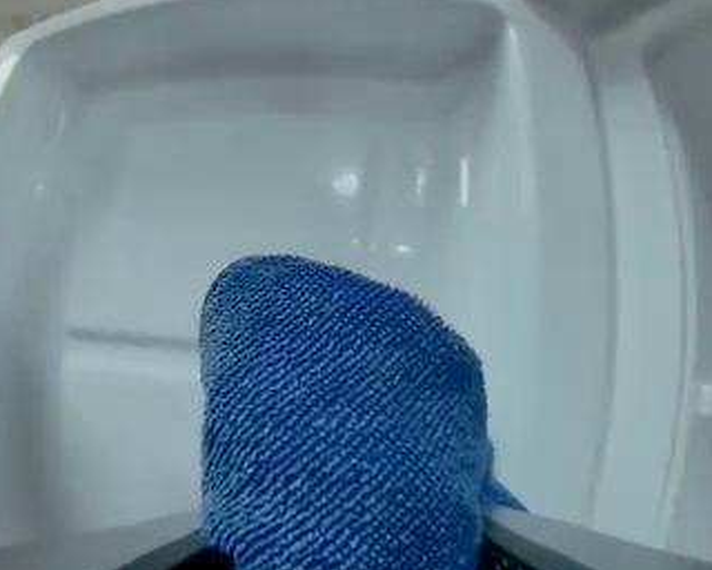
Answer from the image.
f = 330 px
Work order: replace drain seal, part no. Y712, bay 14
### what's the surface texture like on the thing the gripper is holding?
nubby, in fine diagonal rows

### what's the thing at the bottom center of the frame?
It's a bunched-up blue cloth.

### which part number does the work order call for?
Y712

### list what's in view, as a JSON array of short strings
["blue cloth", "white glossy basin", "dark gripper tips"]

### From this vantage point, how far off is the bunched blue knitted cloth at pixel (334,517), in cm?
I'd say 5.2 centimetres.

